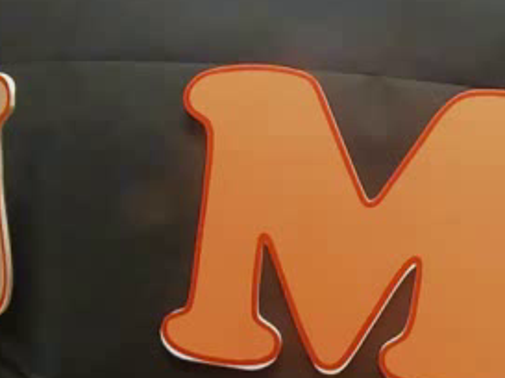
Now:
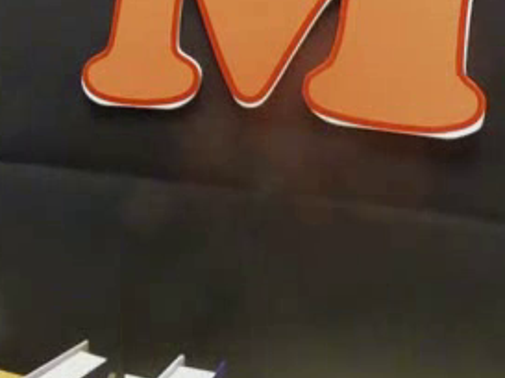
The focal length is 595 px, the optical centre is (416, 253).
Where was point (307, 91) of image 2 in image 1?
[383, 361]
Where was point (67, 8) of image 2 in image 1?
[140, 251]
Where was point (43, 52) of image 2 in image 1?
[116, 290]
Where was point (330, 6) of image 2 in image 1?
[404, 282]
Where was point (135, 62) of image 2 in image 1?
[216, 323]
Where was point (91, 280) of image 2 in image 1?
out of view
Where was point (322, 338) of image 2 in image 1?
out of view
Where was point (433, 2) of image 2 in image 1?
[498, 275]
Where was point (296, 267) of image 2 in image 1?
out of view
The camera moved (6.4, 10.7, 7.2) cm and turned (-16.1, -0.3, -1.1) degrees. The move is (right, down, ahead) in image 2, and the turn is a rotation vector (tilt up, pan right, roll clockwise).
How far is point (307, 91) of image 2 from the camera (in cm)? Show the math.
In image 1: (383, 361)
Lens distortion: too large to triangulate
Depth ≈ 47.8 cm
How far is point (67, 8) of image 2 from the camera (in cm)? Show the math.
In image 1: (140, 251)
Lens distortion: too large to triangulate
Depth ≈ 44.8 cm
